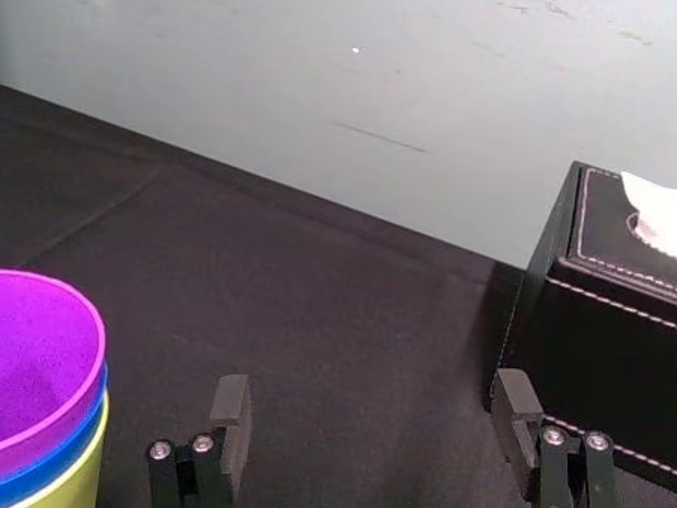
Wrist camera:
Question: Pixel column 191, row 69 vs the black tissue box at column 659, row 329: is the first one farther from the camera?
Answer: yes

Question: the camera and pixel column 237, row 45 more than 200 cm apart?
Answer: no

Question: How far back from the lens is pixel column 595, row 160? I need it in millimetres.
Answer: ~616 mm

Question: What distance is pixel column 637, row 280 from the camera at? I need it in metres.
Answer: ~0.25 m

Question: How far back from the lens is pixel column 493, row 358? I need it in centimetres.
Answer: ~34 cm

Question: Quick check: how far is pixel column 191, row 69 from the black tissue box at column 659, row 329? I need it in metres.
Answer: ~0.66 m

